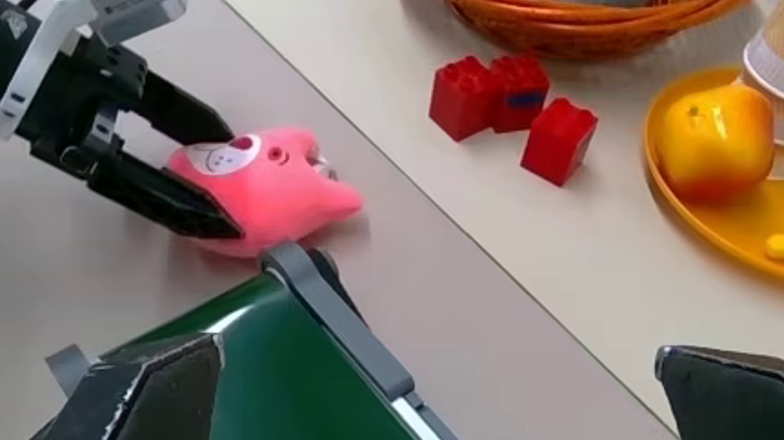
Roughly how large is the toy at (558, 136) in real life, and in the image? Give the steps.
Real size: about 4.5 cm
Edge pixels: (540, 174), (574, 106)
Size in the image = sqrt((574 - 540)^2 + (174 - 106)^2) = 76 px
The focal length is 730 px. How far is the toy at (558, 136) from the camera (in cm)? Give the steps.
Distance = focal length * real size / size in the image = 730 * 4.5 / 76 = 43.2 cm
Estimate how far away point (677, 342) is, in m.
0.39
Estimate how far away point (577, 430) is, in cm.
35.7
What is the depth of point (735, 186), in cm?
41.6
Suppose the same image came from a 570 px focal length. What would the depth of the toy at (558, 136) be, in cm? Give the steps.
Distance = focal length * real size / size in the image = 570 * 4.5 / 76 = 33.8 cm
